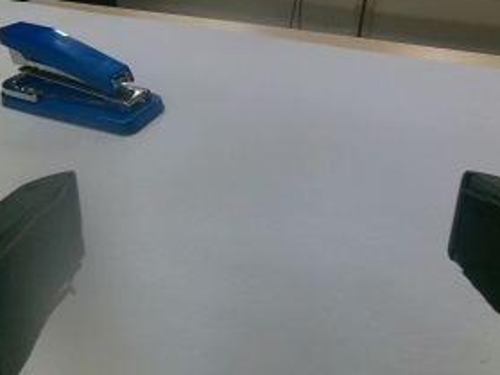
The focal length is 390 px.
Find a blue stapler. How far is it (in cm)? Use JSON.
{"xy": [68, 87], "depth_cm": 29.2}
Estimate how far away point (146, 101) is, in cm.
29.4
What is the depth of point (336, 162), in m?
0.245
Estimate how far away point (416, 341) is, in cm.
15.0
